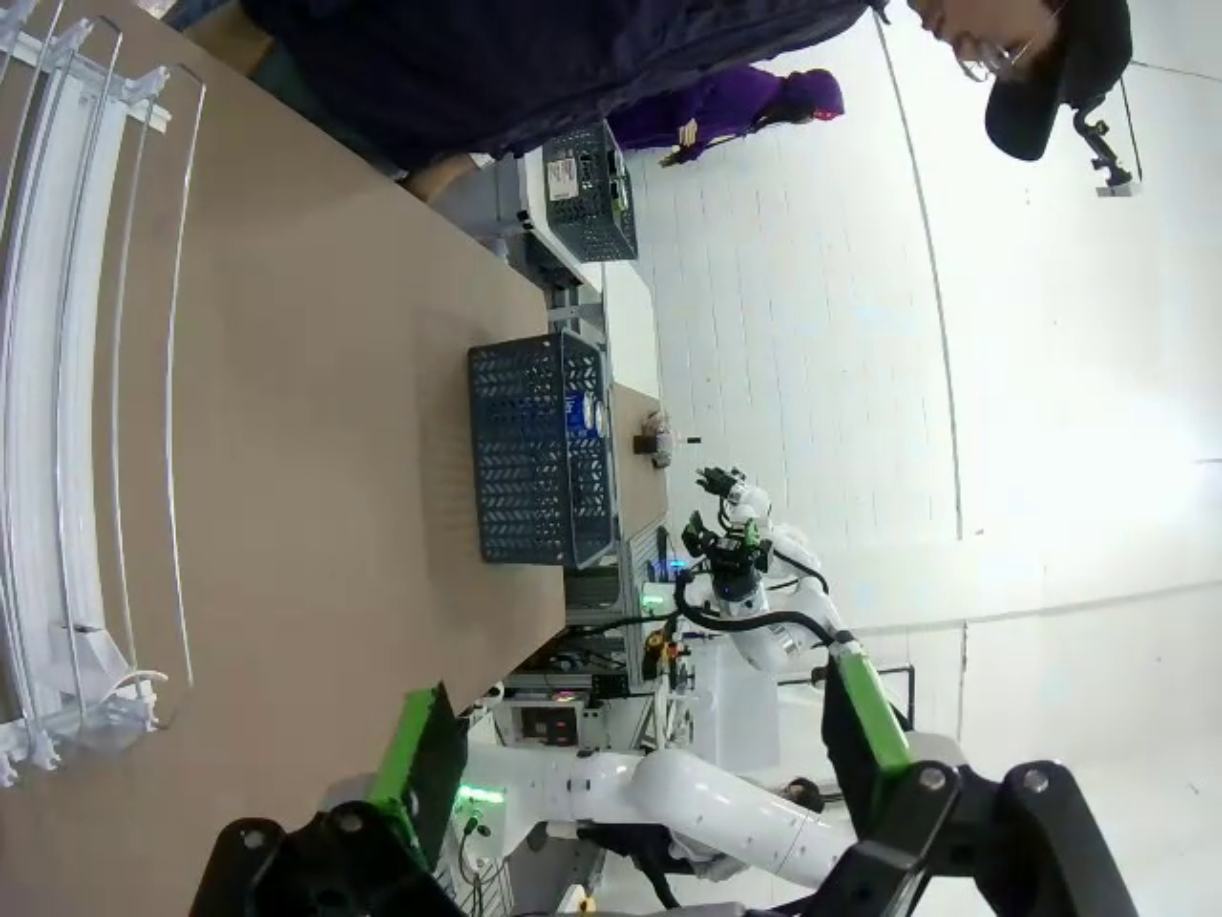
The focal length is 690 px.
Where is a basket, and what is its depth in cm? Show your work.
Location: (518, 459)
Edge pixels: (533, 337), (549, 563)
Span in pixels = √((549 − 533)² + (563 − 337)²) = 227 px
Physical span ≈ 28.4 cm
Distance = focal length × physical span ÷ span in pixels = 690 × 28.4 ÷ 227 = 86.3 cm
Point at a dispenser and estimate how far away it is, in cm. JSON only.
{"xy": [77, 383], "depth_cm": 29.1}
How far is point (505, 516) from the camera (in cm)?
86.0
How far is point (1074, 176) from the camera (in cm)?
345.8
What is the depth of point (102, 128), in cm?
28.6
